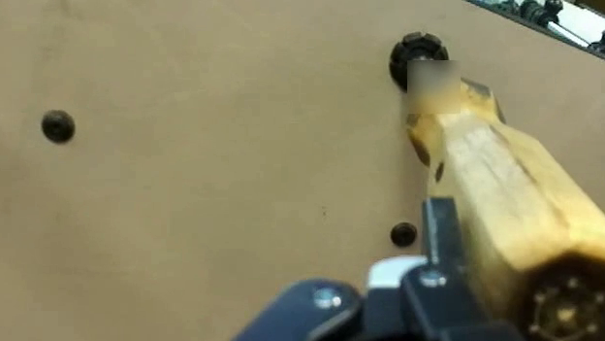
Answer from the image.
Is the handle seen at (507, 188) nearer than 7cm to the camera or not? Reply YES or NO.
NO
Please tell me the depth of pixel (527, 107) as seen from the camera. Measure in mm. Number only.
321
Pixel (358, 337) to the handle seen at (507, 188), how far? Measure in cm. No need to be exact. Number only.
6
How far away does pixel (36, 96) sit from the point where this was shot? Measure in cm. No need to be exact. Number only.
32
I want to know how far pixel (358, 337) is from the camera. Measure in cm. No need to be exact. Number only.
12
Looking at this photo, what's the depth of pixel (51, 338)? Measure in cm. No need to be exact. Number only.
37
